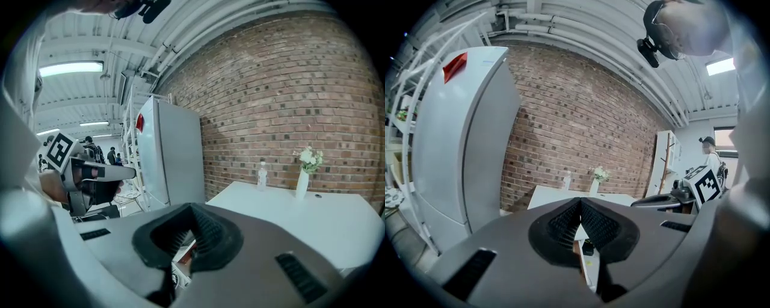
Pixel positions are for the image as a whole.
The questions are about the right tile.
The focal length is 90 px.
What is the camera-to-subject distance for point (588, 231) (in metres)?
0.085

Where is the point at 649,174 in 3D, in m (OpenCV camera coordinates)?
(1.327, 0.404, 1.441)

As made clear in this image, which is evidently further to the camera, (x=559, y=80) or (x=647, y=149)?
(x=647, y=149)

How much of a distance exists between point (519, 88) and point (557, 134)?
2.148 ft

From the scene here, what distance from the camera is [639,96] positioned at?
1.314 m

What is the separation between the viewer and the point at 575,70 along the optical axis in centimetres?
91.1

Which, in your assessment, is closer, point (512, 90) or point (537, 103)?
point (512, 90)

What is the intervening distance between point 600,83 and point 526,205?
1.716 meters

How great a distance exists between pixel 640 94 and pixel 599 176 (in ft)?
5.632

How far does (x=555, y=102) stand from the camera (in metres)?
0.863

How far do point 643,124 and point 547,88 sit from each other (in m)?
1.553

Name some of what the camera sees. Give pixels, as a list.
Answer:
- drawer [579,255]

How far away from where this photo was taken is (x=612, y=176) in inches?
44.39

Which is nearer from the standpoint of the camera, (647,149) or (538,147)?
(538,147)

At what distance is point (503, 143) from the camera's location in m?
0.612

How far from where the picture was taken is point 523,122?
2.544ft

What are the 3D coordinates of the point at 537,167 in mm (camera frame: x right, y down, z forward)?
(-399, 138, 835)

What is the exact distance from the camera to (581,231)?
396mm
